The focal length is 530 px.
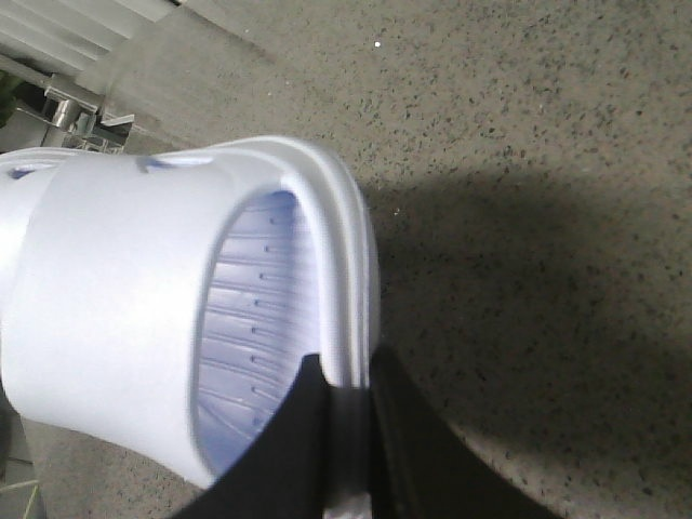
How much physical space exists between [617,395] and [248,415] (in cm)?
11.6

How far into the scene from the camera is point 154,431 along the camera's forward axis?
0.122 m

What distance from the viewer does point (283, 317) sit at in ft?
0.485

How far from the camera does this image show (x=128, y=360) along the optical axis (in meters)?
0.122

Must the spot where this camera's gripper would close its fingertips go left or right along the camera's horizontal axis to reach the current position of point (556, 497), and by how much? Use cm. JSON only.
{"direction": "right", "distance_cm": 6.7}

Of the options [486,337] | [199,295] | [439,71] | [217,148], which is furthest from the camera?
[439,71]

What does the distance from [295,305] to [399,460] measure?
77mm

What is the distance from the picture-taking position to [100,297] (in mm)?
127

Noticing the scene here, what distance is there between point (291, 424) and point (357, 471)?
0.021 metres

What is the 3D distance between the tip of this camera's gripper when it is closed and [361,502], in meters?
0.024

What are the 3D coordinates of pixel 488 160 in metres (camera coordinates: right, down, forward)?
(0.063, -0.040, 0.243)

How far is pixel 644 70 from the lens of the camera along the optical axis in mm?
201

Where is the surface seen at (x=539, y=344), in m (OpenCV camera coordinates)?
(0.070, 0.035, 0.196)

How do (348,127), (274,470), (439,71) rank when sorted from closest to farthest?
(274,470) < (439,71) < (348,127)

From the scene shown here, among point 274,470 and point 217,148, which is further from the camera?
point 217,148

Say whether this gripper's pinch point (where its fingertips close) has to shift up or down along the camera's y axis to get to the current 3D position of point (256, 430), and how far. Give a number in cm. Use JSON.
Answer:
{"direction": "down", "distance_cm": 1.8}

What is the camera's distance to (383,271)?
0.891ft

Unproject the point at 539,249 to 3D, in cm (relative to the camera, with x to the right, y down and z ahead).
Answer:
(7.4, 0.0, 20.9)

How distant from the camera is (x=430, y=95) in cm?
28.9

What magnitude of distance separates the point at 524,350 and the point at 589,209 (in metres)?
0.058

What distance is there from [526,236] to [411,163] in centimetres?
8.8

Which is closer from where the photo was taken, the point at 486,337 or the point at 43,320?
the point at 43,320

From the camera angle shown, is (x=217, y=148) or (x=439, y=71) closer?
(x=217, y=148)

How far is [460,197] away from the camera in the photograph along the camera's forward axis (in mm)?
249

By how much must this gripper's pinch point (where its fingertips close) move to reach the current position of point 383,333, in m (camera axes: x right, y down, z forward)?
(0.015, 0.010, 0.140)

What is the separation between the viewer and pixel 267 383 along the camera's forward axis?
0.148 m

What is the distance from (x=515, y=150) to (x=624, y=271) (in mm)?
76
